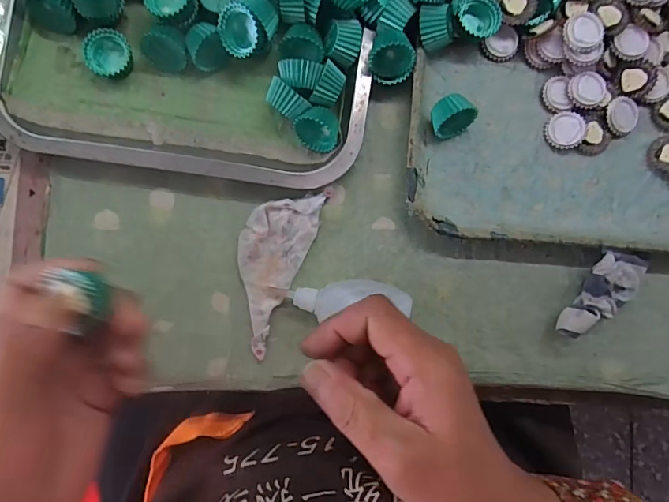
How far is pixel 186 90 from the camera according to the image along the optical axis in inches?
13.11

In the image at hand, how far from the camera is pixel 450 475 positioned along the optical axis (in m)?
0.207

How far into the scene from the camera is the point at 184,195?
330 mm

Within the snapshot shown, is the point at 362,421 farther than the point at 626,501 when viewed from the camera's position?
No

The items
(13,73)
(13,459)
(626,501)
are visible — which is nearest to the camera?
(13,459)

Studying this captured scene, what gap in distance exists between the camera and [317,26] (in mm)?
320

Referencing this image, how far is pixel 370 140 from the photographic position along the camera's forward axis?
13.22 inches

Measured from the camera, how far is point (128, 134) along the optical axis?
33.1 centimetres

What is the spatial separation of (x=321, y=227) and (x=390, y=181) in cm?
6.3

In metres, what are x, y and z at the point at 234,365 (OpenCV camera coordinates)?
(-0.072, 0.082, 0.322)

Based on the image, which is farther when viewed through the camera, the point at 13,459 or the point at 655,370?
the point at 655,370

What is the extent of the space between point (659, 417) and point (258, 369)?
3.803 feet

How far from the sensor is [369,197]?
33.2 centimetres

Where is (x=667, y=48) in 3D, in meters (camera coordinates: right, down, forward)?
(0.246, -0.149, 0.322)

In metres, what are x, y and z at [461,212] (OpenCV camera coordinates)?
(0.094, -0.028, 0.325)

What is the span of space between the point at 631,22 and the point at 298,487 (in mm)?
393

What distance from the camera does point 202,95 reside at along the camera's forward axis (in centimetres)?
33.3

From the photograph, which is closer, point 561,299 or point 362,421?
point 362,421

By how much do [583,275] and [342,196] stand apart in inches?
7.37

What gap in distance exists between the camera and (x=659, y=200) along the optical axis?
1.080ft

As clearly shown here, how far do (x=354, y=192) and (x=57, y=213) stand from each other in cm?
21.6

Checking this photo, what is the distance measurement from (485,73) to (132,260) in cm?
29.7

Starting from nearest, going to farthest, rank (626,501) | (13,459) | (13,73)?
(13,459)
(626,501)
(13,73)
